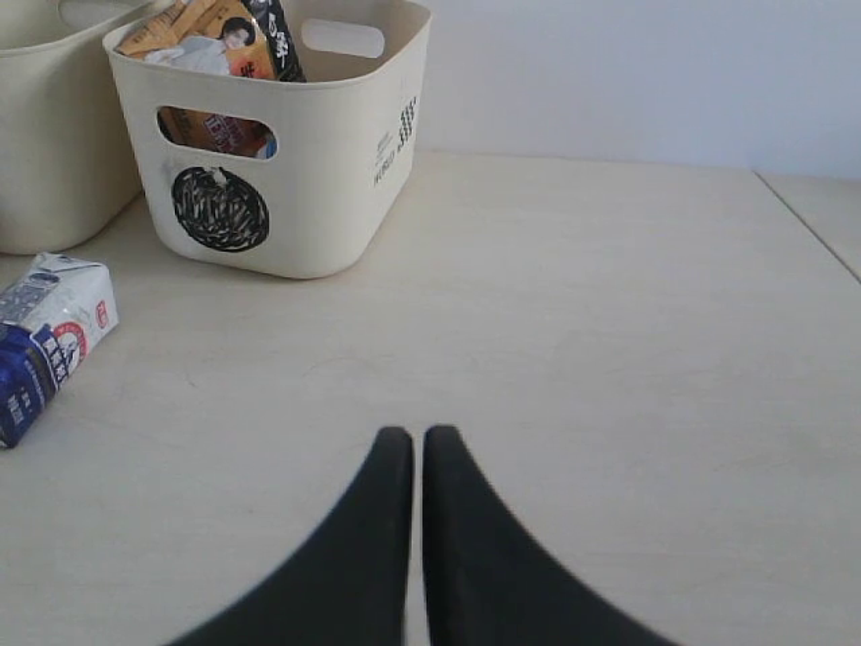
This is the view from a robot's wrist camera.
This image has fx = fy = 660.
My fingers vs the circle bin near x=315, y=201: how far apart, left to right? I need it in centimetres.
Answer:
6.8 centimeters left
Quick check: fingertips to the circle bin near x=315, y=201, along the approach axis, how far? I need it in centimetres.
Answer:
31.5 centimeters
